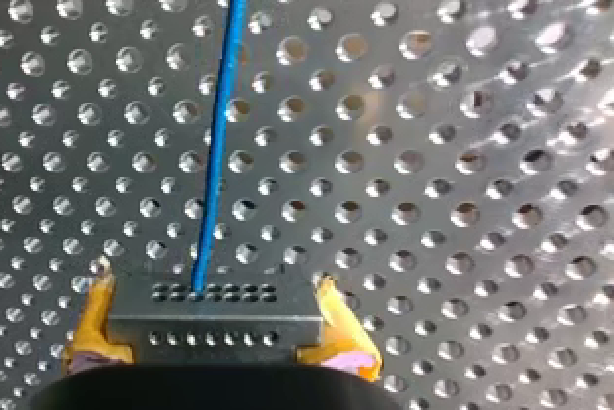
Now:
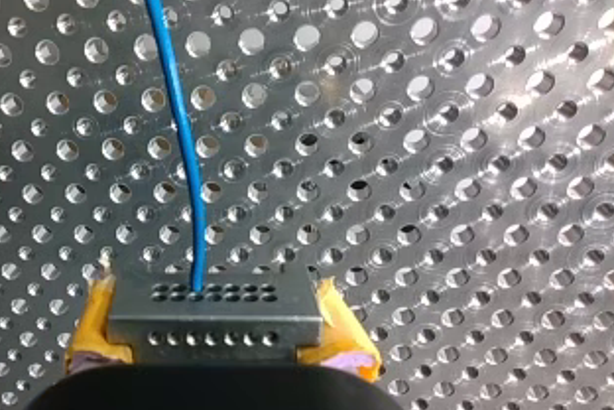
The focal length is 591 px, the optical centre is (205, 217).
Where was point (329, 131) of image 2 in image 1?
out of view
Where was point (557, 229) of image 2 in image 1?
out of view
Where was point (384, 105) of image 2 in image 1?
out of view
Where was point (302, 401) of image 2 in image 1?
on the gripper
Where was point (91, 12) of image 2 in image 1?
out of view
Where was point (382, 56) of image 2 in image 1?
out of view
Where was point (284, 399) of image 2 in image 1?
on the gripper
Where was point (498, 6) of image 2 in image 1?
out of view
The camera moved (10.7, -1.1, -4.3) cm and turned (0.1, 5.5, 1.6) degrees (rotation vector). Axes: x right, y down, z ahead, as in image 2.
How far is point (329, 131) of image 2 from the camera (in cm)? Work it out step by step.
Match in image 1: out of view, so can't triangulate
Depth by eye ~ 22.8 cm
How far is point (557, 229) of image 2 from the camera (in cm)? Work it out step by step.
Match in image 1: out of view, so can't triangulate
Depth by eye ~ 23.1 cm
